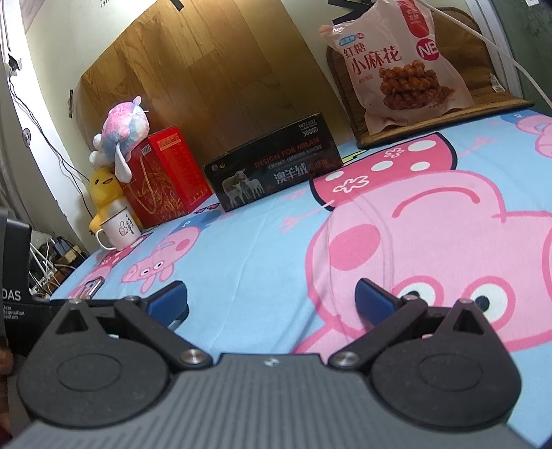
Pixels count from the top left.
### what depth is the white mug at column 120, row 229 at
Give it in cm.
Approximately 55.4 cm

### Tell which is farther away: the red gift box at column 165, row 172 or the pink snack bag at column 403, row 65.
The red gift box

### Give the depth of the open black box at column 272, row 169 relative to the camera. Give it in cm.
Approximately 37.4 cm

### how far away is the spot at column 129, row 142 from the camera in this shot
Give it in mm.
Approximately 527 mm

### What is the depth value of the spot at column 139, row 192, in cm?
Approximately 58.6 cm

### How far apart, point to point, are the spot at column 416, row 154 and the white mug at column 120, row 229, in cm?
Approximately 62.0 cm

